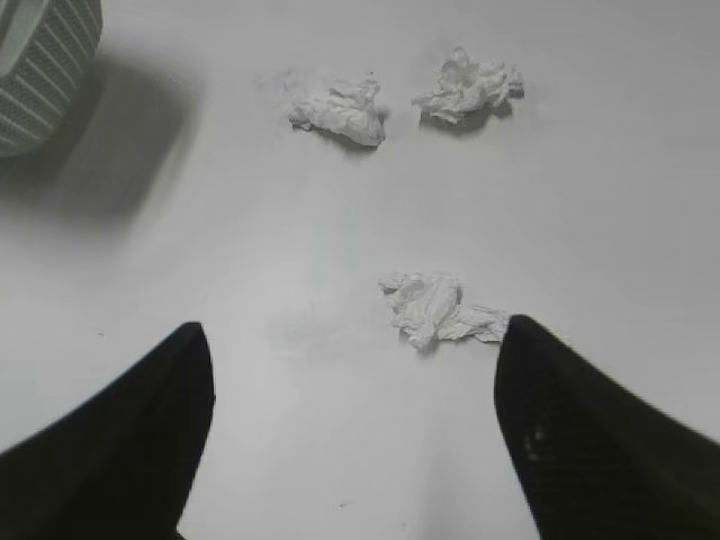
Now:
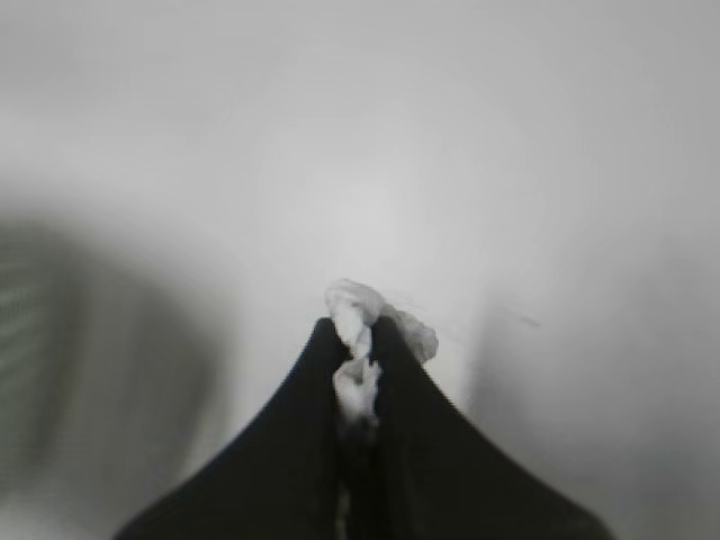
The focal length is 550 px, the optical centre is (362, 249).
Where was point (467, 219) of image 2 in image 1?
[381, 42]
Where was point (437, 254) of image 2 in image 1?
[365, 57]
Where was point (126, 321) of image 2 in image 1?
[183, 97]
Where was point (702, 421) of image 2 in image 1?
[493, 123]
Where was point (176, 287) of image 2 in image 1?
[216, 79]
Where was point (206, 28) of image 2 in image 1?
out of view
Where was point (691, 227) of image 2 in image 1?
[487, 42]
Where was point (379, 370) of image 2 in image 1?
on the gripper
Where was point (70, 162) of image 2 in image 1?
[158, 20]
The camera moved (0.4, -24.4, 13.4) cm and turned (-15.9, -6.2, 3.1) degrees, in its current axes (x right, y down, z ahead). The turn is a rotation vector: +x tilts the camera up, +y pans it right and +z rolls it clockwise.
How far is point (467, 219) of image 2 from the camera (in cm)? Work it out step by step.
Match in image 1: (381, 42)
Lens distortion: small
Corrected for the turn = (381, 42) rotated by (15.9, 6.2, -3.1) degrees = (432, -164)
Parallax in y = -164 − 219 = -383 px
Pixels from centre = -164 − 249 = -413 px
Depth = (focal length × move down − pixels from centre × move ahead) ÷ parallax = (550 × (-24.4) − (-413) × 13.4) ÷ (-383) = (-13420 − (-5534.2)) ÷ (-383) = -7885.8 ÷ (-383) = 20.6 cm
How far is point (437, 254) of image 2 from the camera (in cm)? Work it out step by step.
Match in image 1: (365, 57)
Lens distortion: small
Corrected for the turn = (365, 57) rotated by (15.9, 6.2, -3.1) degrees = (414, -142)
Parallax in y = -142 − 254 = -396 px
Pixels from centre = -142 − 249 = -391 px
Depth = (focal length × move down − pixels from centre × move ahead) ÷ parallax = (550 × (-24.4) − (-391) × 13.4) ÷ (-396) = (-13420 − (-5239.4)) ÷ (-396) = -8180.6 ÷ (-396) = 20.7 cm
